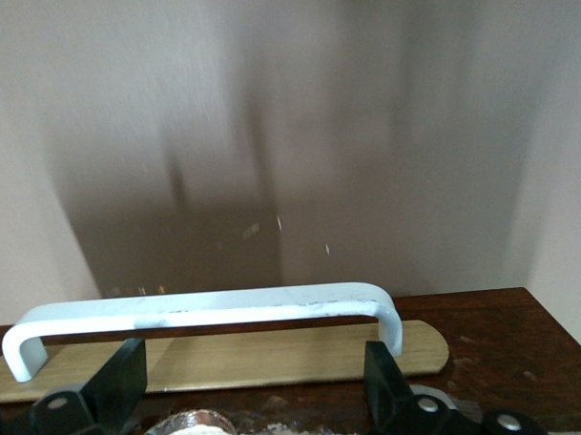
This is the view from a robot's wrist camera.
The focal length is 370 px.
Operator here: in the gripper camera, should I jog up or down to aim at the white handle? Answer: up
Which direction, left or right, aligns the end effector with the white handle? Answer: right
